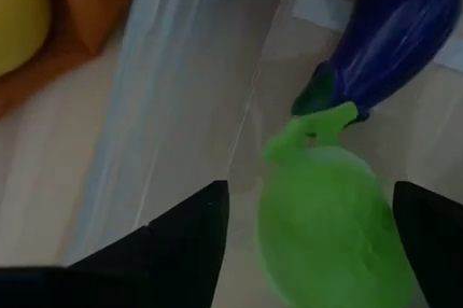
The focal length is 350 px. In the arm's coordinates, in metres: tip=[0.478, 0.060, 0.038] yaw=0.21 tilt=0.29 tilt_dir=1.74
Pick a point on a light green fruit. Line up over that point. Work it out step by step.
Light green fruit: at (327, 223)
Spot straight below the gripper: (313, 200)
Gap right in the image ≈ 0.005 m
Gap up in the image ≈ -0.007 m
Image right, in the arm's axes = (cos(yaw), sin(yaw)) = (cos(0.21), sin(0.21)) = (0.978, 0.208)
Image up, in the arm's axes = (-sin(yaw), cos(yaw)) = (-0.208, 0.978)
Move = gap right × image right + gap up × image up = 0.005 × (0.978, 0.208) + (-0.007) × (-0.208, 0.978) = (0.006, -0.006) m
Target = tip + move = (0.478, 0.060) + (0.006, -0.006) = (0.484, 0.054) m
Length of the move = √(0.006² + (-0.006)²) = 0.008 m
Lined up already (within 0.02 m)? 0.008 < 0.02, so yes
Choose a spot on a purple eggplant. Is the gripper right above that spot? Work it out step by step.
Purple eggplant: at (397, 23)
Spot straight below the gripper: (313, 200)
Gap right in the image ≈ 0.027 m
Gap up in the image ≈ 0.056 m
Image right, in the arm's axes = (cos(yaw), sin(yaw)) = (cos(0.21), sin(0.21)) = (0.978, 0.208)
Image up, in the arm's axes = (-sin(yaw), cos(yaw)) = (-0.208, 0.978)
Move = gap right × image right + gap up × image up = 0.027 × (0.978, 0.208) + 0.056 × (-0.208, 0.978) = (0.015, 0.060) m
Target = tip + move = (0.478, 0.060) + (0.015, 0.060) = (0.493, 0.120) m
Length of the move = √(0.015² + 0.060²) = 0.062 m
Lined up (within 0.02 m)? 0.062 ≥ 0.02, so no
